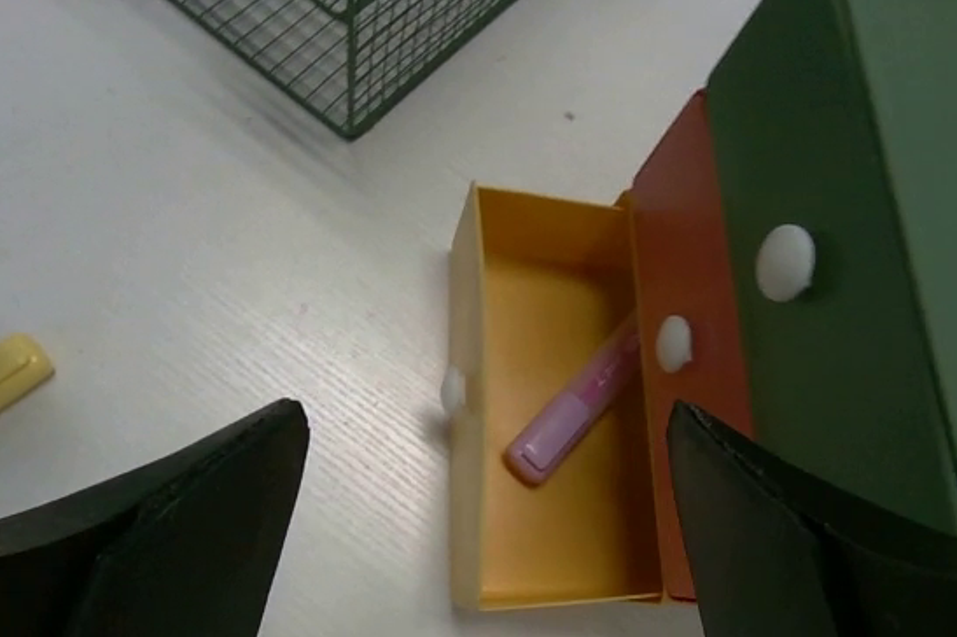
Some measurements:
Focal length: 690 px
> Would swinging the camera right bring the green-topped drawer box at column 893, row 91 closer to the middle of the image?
yes
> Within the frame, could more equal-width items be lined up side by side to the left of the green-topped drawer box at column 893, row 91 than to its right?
yes
